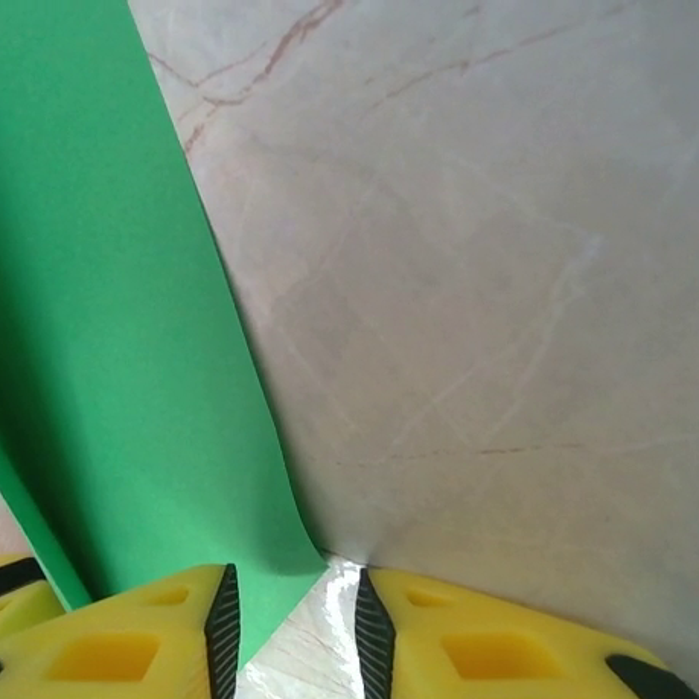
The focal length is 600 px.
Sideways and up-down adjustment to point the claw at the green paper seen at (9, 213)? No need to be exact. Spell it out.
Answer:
left by five centimetres, up by five centimetres
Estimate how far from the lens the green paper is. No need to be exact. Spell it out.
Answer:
ten centimetres
